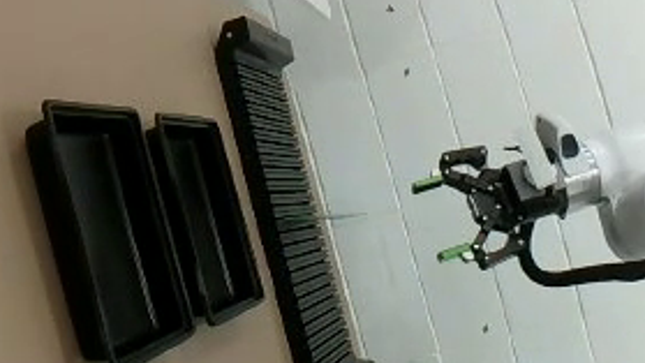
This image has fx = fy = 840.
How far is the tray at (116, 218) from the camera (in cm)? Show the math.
Real span: about 19.0 cm
Edges: (75, 104), (143, 361)
Apparent span = sqrt((143 - 75)^2 + (361 - 104)^2) = 266 px
Distance from the camera = focal length * real span / apparent span = 840 * 19.0 / 266 = 60.0 cm
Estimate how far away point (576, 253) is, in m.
2.057
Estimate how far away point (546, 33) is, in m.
2.060
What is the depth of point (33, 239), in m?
0.529
